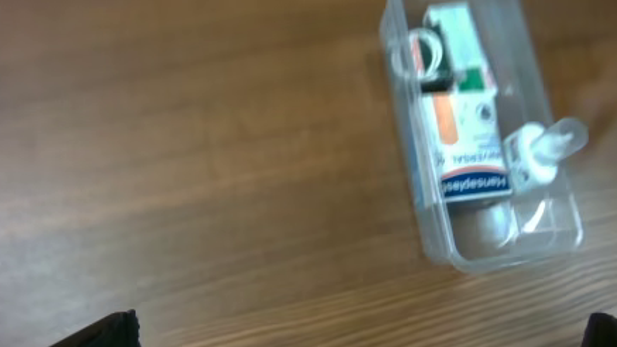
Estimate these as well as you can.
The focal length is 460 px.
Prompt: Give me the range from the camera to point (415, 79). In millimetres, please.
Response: 422 mm

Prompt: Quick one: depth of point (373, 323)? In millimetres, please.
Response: 454 mm

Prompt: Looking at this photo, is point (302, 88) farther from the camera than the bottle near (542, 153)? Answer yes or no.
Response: yes

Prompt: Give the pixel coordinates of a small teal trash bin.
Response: can't see any small teal trash bin

